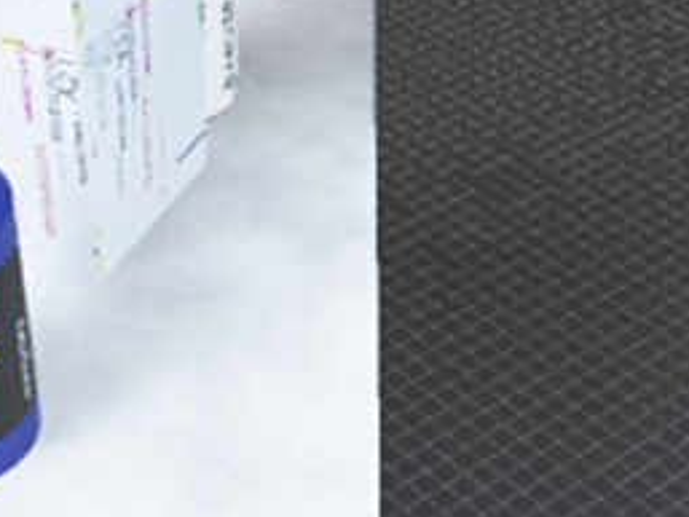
Input: Compute the depth of the point at <44, 111> in camera coordinates.
A. 2260 millimetres
B. 539 millimetres
C. 1104 millimetres
Output: B
Input: Would the point at <548, 41> be farther from the viewpoint than the point at <20, 266>?
A. No
B. Yes
Output: B
Input: How much farther away does the point at <400, 357> sit than the point at <20, 496>?
A. 1099 millimetres
B. 530 millimetres
Output: B
